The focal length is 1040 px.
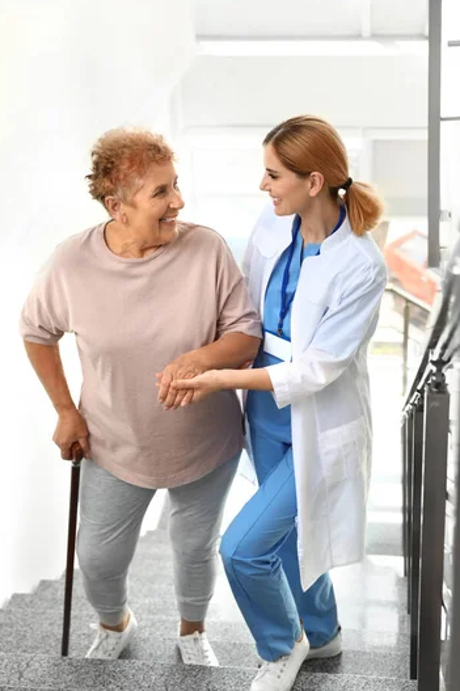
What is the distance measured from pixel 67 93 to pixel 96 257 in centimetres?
161

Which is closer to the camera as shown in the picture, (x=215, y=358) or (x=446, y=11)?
(x=215, y=358)

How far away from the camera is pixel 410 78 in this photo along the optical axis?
291 inches

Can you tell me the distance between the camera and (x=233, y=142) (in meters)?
8.09

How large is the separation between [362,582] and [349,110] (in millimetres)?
4056

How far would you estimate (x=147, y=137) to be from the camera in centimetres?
242

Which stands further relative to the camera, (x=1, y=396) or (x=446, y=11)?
(x=446, y=11)

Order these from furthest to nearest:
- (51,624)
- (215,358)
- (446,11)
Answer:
1. (446,11)
2. (51,624)
3. (215,358)

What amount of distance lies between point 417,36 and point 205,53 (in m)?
1.71

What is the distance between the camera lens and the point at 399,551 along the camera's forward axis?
17.5 feet

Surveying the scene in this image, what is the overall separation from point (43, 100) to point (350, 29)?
500cm

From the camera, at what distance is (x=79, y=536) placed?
276 centimetres

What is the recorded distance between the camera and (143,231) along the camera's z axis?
96.4 inches

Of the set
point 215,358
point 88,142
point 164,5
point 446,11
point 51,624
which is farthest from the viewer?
point 446,11

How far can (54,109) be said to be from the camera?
3.76 metres

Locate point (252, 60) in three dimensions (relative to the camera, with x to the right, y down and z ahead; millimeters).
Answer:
(160, -2044, 7485)

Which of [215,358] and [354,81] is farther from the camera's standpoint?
[354,81]

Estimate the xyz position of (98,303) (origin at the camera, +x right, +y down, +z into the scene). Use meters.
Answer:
(-0.31, -0.10, 2.50)

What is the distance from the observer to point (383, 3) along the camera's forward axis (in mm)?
8042

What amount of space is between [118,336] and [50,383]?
1.01ft

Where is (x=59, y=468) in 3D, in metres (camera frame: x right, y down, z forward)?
(-0.75, 0.54, 4.59)

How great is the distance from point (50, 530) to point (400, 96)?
4410mm

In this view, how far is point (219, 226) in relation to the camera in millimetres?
8670
